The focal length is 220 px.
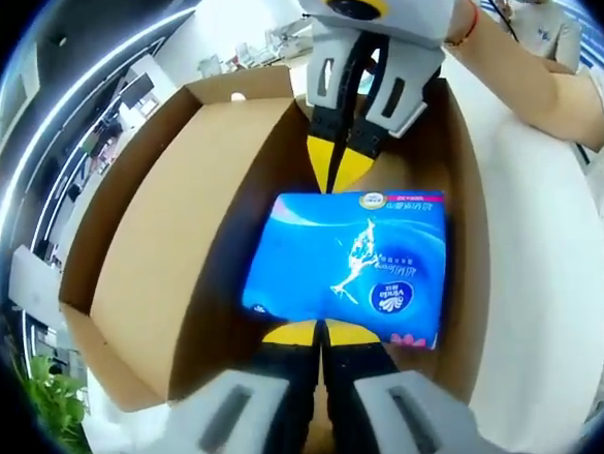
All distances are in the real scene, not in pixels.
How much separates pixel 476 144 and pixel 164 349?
35.1 cm

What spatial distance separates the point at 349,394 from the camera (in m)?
0.051

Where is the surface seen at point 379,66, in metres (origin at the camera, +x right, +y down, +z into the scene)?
(0.045, -0.096, 0.098)

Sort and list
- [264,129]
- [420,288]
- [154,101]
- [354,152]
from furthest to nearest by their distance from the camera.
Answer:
[154,101], [264,129], [354,152], [420,288]

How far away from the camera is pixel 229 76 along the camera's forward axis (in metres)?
0.188

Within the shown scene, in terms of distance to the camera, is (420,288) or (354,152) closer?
(420,288)

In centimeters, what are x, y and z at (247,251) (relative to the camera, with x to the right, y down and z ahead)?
(-4.1, 1.9, 16.0)

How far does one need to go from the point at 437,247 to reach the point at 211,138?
8.30 inches

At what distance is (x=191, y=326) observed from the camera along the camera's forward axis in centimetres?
11.7

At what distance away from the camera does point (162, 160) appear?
194 millimetres

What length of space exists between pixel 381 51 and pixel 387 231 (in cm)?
11.1

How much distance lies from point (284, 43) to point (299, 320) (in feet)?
13.708

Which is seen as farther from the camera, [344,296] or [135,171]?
[135,171]

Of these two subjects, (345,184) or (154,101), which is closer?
(345,184)

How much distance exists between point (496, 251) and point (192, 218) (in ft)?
0.809

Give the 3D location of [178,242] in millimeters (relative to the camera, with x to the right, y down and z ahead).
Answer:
(-92, 11, 142)

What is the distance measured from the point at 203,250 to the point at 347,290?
9.5 centimetres

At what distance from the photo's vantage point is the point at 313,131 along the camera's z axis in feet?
0.445

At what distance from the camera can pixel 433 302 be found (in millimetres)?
92

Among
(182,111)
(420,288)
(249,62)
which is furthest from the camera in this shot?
(249,62)

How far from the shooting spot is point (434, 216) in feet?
0.349

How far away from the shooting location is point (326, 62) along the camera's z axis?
10.5 cm

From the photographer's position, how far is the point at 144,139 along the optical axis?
0.183 meters
